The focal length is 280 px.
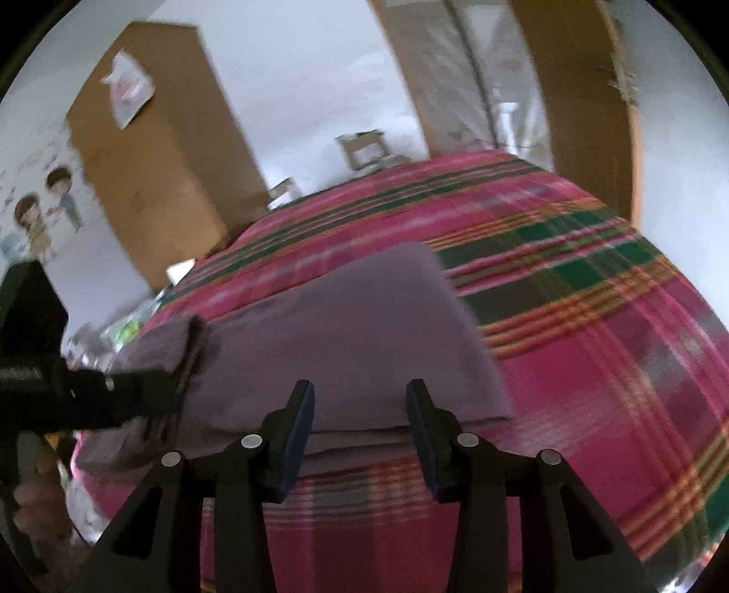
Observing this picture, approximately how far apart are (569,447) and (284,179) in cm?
173.5

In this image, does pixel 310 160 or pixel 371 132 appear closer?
pixel 371 132

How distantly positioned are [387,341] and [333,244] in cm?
23.0

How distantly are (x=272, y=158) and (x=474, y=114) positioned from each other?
1256mm

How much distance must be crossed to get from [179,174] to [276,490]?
4.441 feet

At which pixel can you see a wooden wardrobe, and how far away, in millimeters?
(159, 151), 849 millimeters

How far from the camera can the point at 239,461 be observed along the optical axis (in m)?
0.07

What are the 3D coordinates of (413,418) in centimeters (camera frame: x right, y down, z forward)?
(1.9, 3.9, 9.9)

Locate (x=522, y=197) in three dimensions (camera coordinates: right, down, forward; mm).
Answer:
(201, -145, 291)

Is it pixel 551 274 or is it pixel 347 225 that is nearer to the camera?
pixel 551 274

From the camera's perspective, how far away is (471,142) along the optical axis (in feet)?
4.70

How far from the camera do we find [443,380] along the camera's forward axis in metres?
0.13

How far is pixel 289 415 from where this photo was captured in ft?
0.30

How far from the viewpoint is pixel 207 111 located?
100.0cm

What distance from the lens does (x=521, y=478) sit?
0.201 feet

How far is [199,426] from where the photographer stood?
17.2 cm

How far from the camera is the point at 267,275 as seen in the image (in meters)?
0.36

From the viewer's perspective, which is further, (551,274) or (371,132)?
(371,132)
